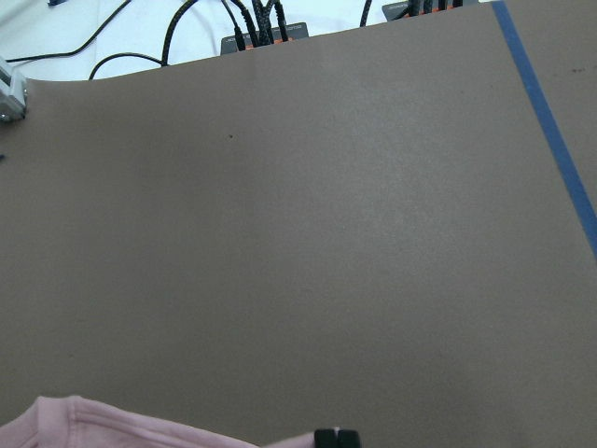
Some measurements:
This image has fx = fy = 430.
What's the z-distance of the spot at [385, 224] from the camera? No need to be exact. Depth: 28 centimetres.
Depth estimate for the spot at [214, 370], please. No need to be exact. The depth is 25 centimetres.
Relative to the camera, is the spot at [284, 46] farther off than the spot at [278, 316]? yes
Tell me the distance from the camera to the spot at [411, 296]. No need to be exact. About 26 centimetres from the camera.
